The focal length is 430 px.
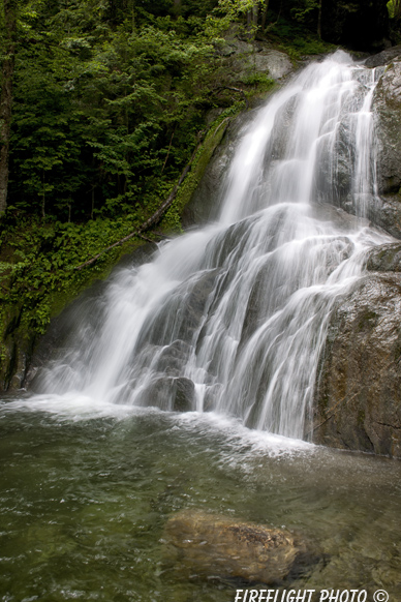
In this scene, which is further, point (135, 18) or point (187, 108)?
point (135, 18)

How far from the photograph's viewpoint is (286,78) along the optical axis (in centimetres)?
1393

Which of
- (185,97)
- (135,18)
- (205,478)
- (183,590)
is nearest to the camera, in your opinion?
(183,590)

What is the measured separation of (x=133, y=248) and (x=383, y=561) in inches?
343

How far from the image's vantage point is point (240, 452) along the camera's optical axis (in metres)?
5.02

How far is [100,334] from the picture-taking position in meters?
8.68

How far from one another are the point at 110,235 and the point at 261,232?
4320mm

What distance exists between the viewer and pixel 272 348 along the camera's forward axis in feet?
20.4

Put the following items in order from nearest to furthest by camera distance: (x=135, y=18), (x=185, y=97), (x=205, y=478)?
1. (x=205, y=478)
2. (x=185, y=97)
3. (x=135, y=18)

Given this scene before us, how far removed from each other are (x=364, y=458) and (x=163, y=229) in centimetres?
802

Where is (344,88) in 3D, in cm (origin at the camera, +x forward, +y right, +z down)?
(1117, 375, -553)

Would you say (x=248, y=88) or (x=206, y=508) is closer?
(x=206, y=508)

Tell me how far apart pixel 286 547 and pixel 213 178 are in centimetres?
997

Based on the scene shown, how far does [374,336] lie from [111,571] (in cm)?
378

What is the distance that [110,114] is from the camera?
12.2 metres

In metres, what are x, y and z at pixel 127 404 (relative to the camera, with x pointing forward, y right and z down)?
(7.13, -1.21, 1.73)

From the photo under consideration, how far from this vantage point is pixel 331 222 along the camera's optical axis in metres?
8.73

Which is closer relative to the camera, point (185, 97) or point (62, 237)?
point (62, 237)

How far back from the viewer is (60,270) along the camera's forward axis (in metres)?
9.94

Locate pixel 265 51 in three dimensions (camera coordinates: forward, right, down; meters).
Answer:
(15.50, 2.33, -9.02)

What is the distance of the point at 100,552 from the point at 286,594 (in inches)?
54.7

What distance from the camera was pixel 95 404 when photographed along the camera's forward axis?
7.21 m

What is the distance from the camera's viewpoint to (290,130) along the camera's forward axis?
36.9 ft
